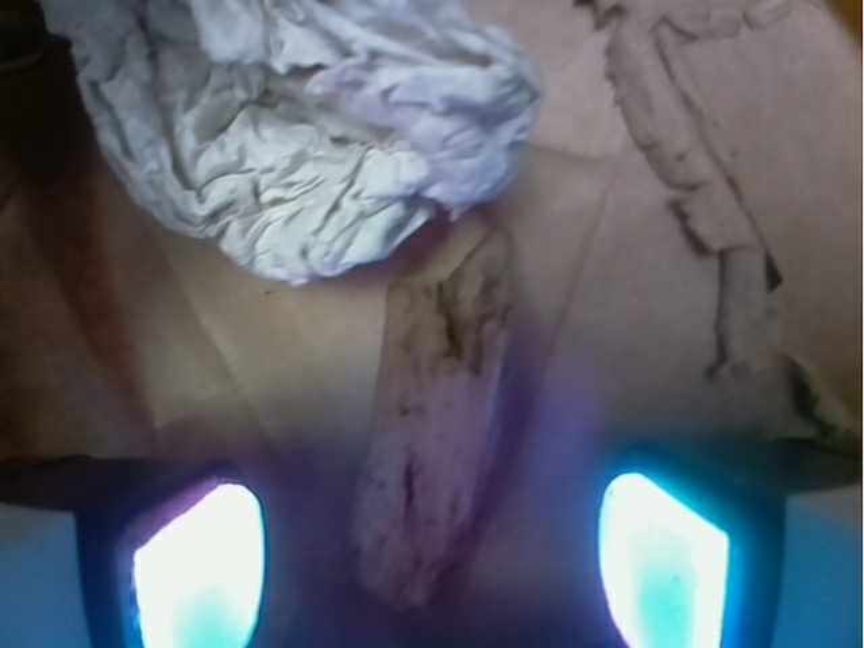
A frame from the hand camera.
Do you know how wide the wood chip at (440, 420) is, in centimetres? Approximately 2 cm.
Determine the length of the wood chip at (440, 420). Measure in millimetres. Approximately 64 mm.
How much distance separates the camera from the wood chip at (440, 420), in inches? Approximately 3 in.
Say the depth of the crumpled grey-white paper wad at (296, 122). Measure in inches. Approximately 2 in.
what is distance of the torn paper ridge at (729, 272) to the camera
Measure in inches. Approximately 3 in.
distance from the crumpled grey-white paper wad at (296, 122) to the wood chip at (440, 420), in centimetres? Approximately 5 cm.
